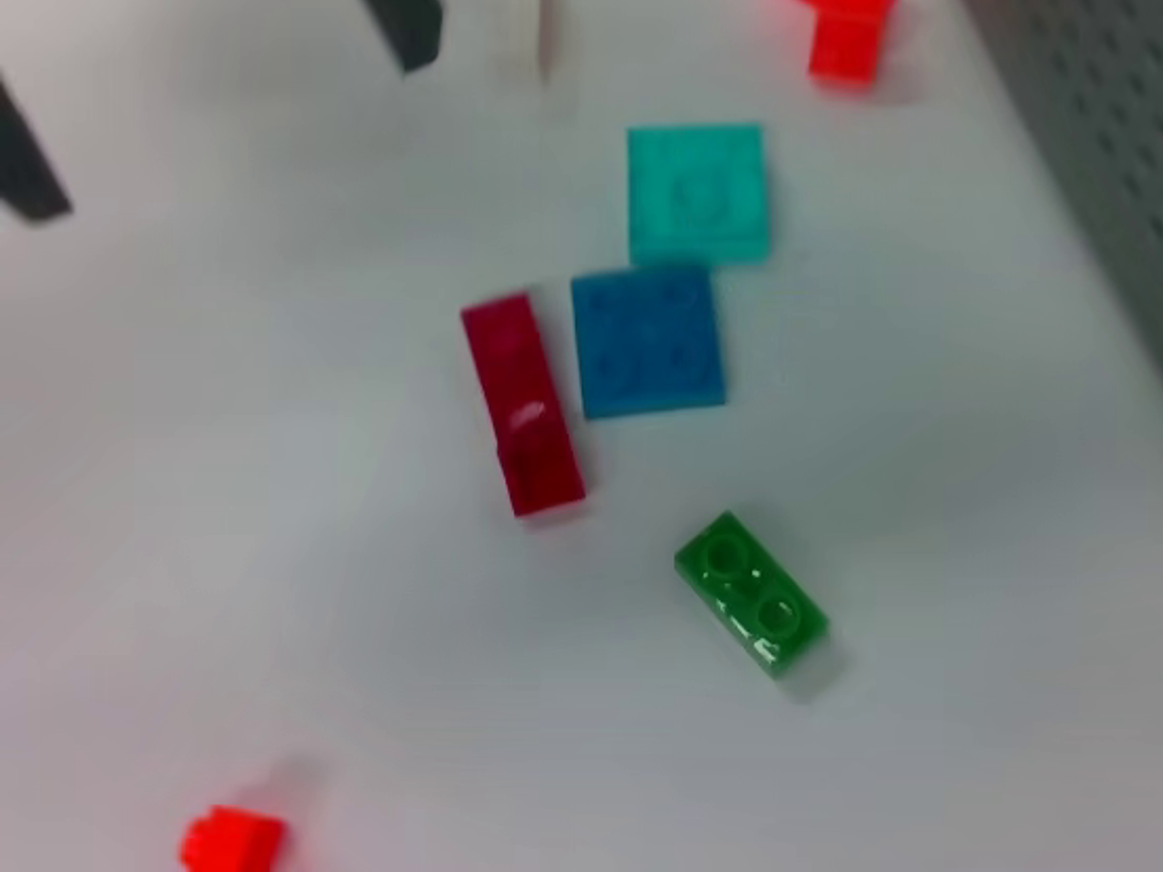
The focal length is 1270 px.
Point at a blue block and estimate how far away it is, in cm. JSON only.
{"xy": [647, 346], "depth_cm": 28.4}
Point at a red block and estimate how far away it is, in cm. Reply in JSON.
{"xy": [536, 456], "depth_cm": 27.5}
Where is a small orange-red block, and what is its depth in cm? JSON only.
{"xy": [226, 841], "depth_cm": 24.2}
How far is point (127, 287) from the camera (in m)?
0.303
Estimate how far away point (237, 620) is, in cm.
27.2
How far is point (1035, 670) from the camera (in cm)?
26.4
